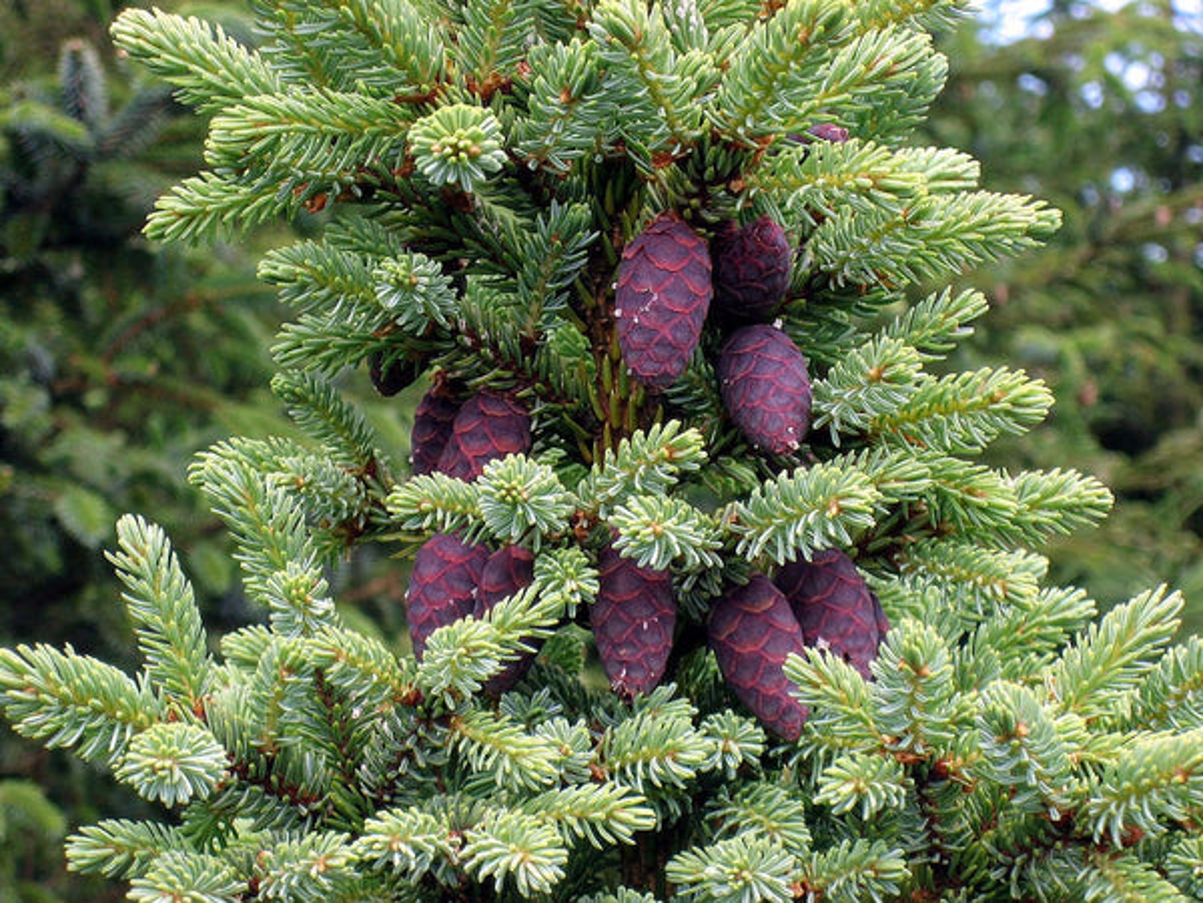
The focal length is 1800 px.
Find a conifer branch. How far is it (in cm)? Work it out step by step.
Pixel: (163, 615)
Endpoints: (131, 516), (195, 711)
Apparent size = sqrt((195 - 131)**2 + (711 - 516)**2) = 205 px
Physical size ~ 5.2 cm
Depth = focal length * physical size / apparent size = 1800 * 5.2 / 205 = 45.7 cm
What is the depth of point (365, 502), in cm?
50.9
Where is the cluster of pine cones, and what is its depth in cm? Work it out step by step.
Pixel: (630, 588)
Endpoints: (650, 689), (674, 215)
Apparent size = sqrt((674 - 650)**2 + (689 - 215)**2) = 475 px
Physical size ~ 12.1 cm
Depth = focal length * physical size / apparent size = 1800 * 12.1 / 475 = 45.9 cm
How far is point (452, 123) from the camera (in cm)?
42.7
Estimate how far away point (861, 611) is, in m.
0.465
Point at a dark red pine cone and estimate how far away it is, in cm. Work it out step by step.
Pixel: (662, 299)
Endpoints: (652, 388), (672, 213)
Apparent size = sqrt((672 - 652)**2 + (388 - 213)**2) = 176 px
Physical size ~ 4.4 cm
Depth = focal length * physical size / apparent size = 1800 * 4.4 / 176 = 45.0 cm
